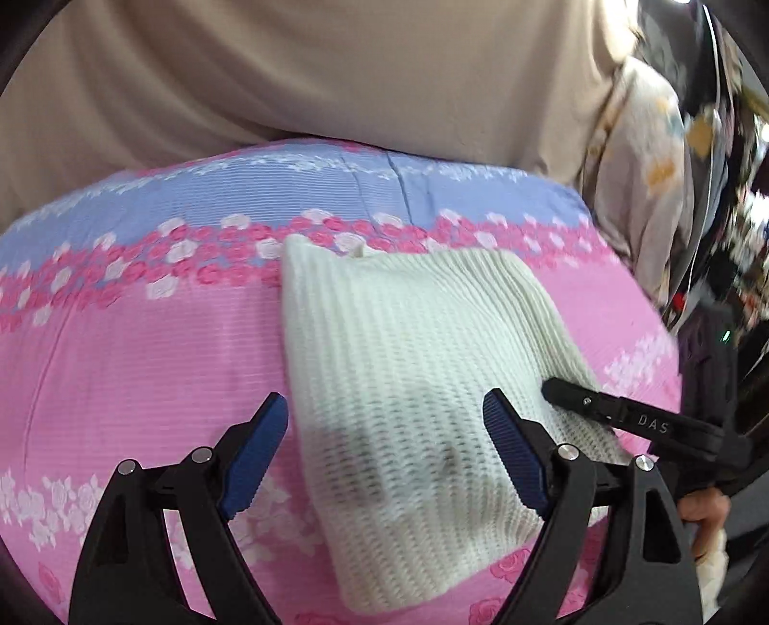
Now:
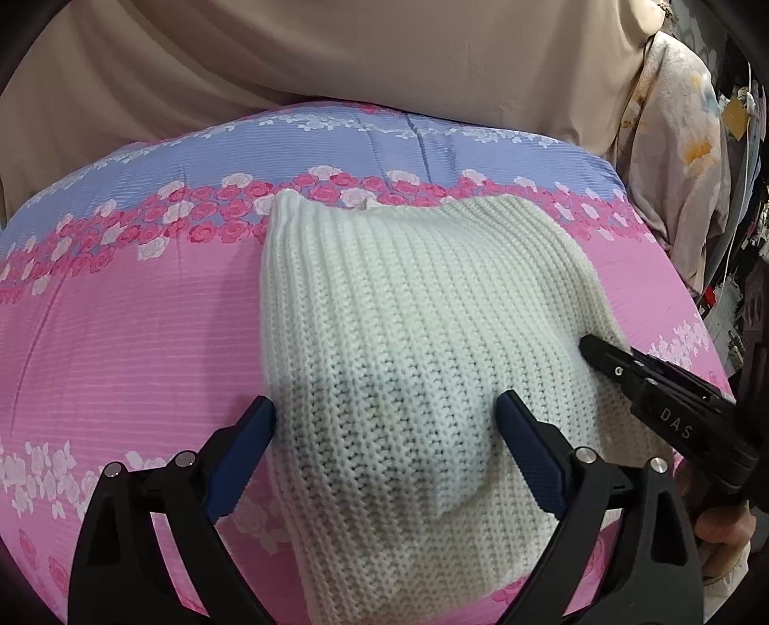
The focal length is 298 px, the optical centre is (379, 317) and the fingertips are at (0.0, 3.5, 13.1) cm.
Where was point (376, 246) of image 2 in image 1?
[376, 296]
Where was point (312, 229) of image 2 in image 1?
[323, 278]
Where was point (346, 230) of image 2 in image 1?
[351, 280]
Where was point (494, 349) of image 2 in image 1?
[472, 386]
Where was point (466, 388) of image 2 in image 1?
[452, 414]
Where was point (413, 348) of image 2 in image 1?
[410, 386]
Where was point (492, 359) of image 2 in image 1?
[471, 393]
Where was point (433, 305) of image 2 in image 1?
[425, 350]
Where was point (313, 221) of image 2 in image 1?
[323, 271]
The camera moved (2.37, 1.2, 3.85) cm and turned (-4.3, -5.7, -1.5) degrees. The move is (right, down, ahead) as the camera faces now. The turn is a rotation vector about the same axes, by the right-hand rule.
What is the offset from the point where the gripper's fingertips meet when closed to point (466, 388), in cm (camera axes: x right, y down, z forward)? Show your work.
Match in image 1: (452, 414)
Lens distortion: too large to triangulate
Depth ≈ 11.9 cm
Right of the camera ≈ 3.7 cm
Down from the camera ≈ 3.0 cm
From the fingertips = (right, down, depth) − fingertips = (3.7, 3.0, 11.9) − (0.0, 3.5, 13.1) = (3.7, -0.5, -1.2) cm
If I closed now, would that point be between the fingertips? maybe
